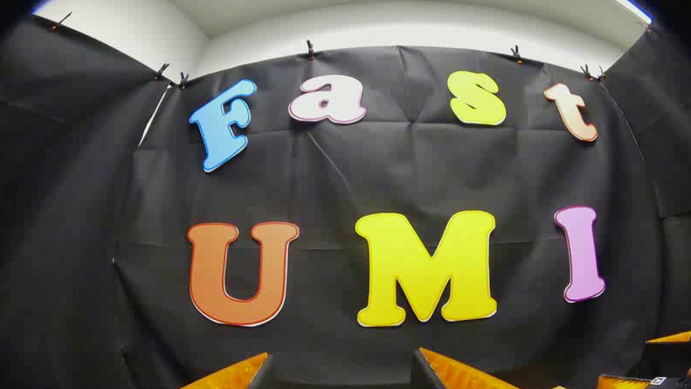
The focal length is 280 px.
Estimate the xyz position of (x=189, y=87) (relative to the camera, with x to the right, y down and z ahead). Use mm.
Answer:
(-593, -499, 871)

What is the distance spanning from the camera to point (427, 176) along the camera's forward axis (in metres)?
0.663

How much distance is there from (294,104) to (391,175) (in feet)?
1.307

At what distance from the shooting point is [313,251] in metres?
0.613

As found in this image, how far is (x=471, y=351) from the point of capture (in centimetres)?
48.9

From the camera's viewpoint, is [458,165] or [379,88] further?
[379,88]

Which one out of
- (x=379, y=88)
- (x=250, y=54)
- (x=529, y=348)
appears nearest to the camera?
(x=529, y=348)

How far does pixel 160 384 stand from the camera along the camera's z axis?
18.11 inches

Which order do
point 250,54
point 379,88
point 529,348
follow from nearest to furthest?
point 529,348
point 379,88
point 250,54

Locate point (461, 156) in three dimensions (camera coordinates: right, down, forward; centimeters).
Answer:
(30.2, -12.4, 67.2)

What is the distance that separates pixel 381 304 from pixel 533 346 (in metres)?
0.430

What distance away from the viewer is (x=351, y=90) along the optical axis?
805mm

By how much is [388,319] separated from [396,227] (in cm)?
23.7

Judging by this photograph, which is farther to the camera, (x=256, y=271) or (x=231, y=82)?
(x=231, y=82)

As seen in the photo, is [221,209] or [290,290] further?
[221,209]

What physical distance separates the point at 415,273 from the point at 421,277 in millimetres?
18

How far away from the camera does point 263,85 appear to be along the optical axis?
84.5 centimetres

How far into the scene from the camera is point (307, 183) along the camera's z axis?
693mm

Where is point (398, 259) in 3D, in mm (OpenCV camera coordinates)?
(119, 162, 584)

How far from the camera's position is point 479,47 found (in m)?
0.866

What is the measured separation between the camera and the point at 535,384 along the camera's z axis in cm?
43.4

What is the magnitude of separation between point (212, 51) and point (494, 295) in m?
1.867

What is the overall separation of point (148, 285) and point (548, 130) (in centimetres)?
127.3
